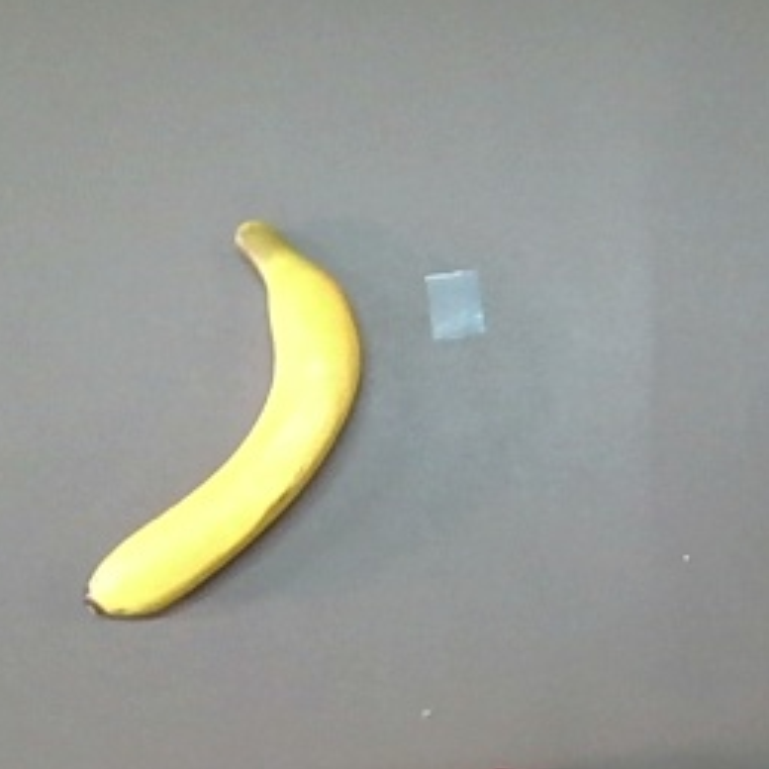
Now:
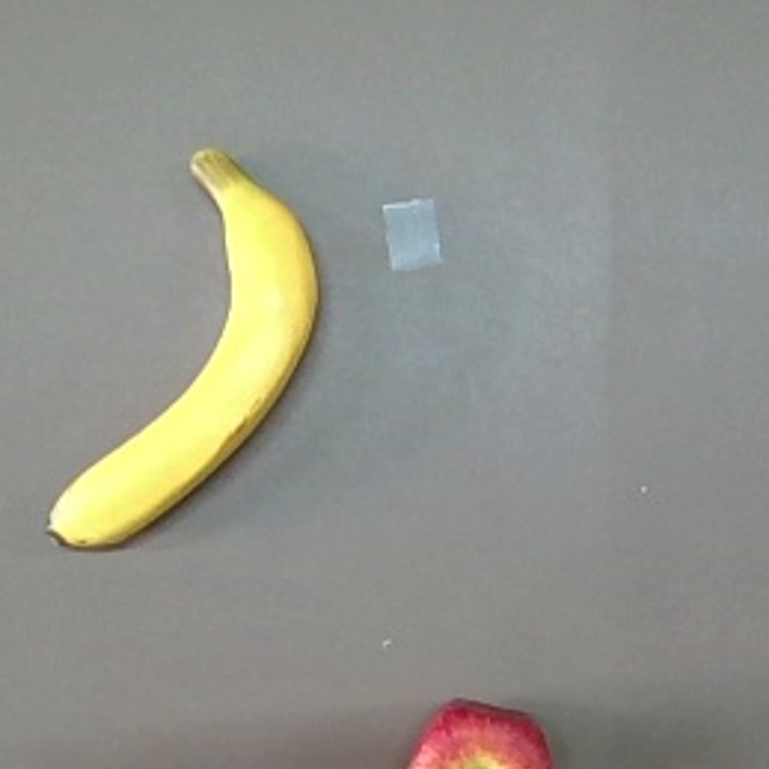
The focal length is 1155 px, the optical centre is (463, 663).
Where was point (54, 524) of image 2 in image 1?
[92, 592]
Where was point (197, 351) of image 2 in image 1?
[239, 420]
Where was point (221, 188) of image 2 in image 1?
[265, 258]
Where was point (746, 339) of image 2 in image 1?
out of view
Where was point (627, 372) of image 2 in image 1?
[671, 441]
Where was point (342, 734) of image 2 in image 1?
out of view
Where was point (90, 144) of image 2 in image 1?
[135, 216]
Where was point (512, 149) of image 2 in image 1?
[554, 221]
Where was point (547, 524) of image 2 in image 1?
[590, 592]
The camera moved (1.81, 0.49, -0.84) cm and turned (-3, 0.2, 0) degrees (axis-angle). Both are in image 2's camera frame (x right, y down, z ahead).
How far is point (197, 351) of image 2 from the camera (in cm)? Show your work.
In image 1: (239, 420)
Lens distortion: small
With the camera's turn undone = (239, 420) rotated by (3, -0.2, 0) degrees = (232, 356)
Parallax in x = 232 - 197 = 35 px
Pixels from centre = 232 - 463 = -231 px
Depth = (focal length * move right - pixels from centre * move ahead) / parallax = (1155 * 1.81 - (-231) * (-0.84)) / 35 = (2090.55 - 194.04) / 35 = 1896.51 / 35 = 54.2 cm
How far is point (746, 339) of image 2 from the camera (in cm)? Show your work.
In image 1: out of view, so can't triangulate
Depth by eye: about 54.4 cm
